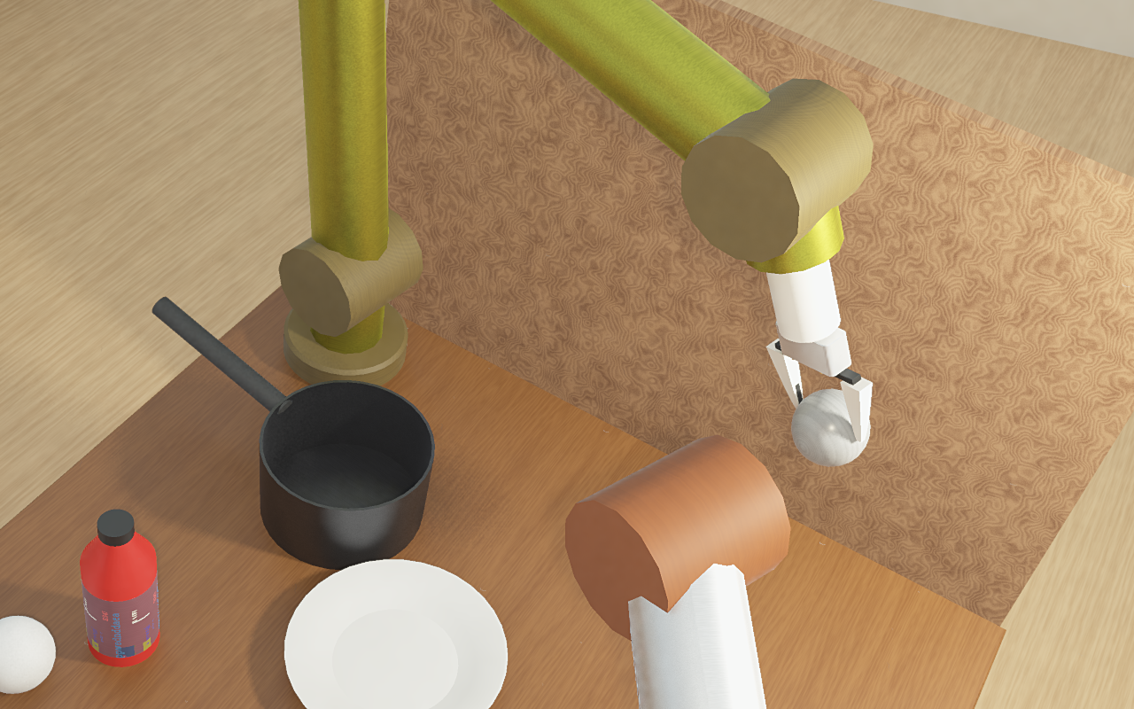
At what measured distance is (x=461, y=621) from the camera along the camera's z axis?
4.744 ft

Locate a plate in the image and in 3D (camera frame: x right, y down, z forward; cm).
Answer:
(395,641), at (-16.2, 27.1, 142.6)

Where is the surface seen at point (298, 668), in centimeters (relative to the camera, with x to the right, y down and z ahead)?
(-24.4, 28.5, 136.9)

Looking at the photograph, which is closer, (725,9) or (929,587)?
(725,9)

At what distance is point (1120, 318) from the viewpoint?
4.822 ft

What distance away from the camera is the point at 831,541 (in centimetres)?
160.9

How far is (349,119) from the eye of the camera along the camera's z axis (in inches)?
56.80

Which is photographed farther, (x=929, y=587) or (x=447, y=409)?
(x=929, y=587)

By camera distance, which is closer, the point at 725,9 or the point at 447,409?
the point at 725,9

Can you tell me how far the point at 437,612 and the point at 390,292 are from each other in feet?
1.145

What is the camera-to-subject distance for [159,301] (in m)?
1.524

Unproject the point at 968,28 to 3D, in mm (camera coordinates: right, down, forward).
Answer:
(995, -807, 3736)

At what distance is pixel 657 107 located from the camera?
3.780 ft

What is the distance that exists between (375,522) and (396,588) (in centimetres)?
7.2

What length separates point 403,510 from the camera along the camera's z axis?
145.1cm

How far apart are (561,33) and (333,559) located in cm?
57.8

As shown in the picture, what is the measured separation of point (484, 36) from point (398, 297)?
1.438ft

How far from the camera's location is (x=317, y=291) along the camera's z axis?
156.5 cm
